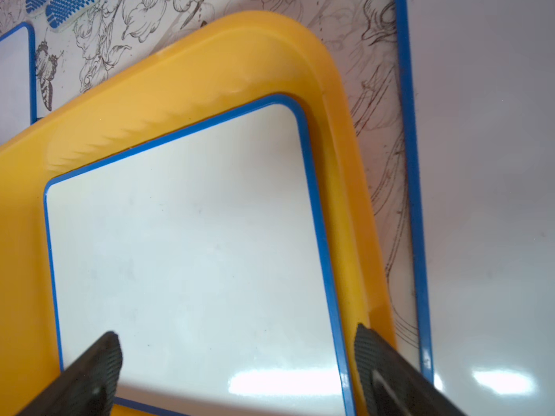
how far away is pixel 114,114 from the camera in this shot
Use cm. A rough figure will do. Around 18cm.
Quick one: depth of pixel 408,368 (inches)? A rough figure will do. 3in.
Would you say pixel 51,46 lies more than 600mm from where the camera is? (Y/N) N.
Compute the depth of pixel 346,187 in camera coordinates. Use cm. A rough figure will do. 11cm or so.
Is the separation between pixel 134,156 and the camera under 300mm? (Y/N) Y.
